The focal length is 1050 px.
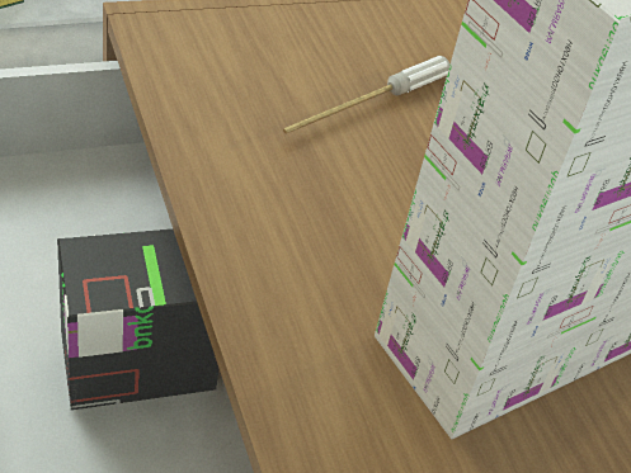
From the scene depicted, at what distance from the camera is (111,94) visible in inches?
25.31

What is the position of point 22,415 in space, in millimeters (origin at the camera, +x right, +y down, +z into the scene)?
(-143, 88, 527)

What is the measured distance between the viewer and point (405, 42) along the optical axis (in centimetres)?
64.5

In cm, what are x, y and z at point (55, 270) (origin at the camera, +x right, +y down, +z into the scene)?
(-14.4, 1.9, 59.4)

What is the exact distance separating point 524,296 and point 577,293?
0.035m

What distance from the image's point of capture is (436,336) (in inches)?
16.89

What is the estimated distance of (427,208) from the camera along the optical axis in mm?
407

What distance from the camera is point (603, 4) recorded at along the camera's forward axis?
0.974 ft

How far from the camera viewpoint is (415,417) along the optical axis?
17.65 inches

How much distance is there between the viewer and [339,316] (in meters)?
0.482

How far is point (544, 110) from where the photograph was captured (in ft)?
1.086
